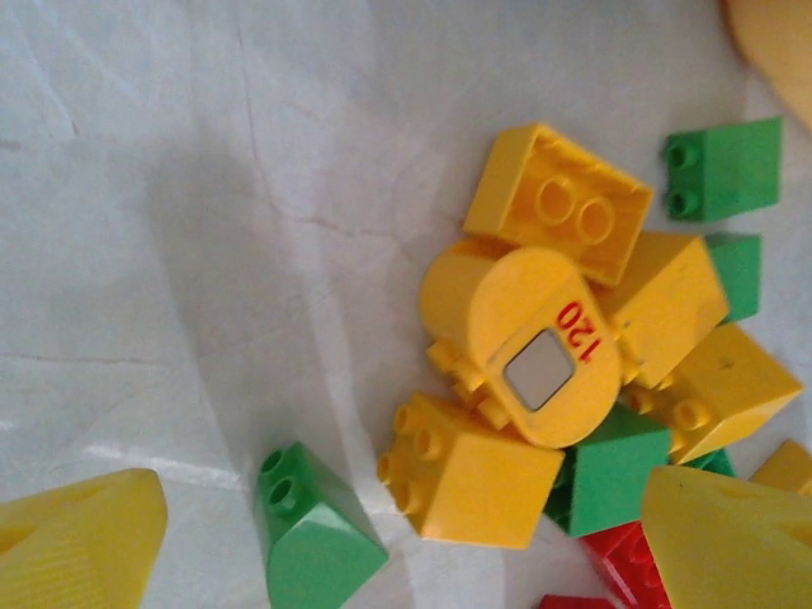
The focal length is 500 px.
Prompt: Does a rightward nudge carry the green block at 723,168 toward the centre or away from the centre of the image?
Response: Away from the centre

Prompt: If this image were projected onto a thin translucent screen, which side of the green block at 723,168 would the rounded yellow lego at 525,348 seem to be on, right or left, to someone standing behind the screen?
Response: Right

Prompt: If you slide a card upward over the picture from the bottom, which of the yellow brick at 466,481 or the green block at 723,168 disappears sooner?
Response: The yellow brick

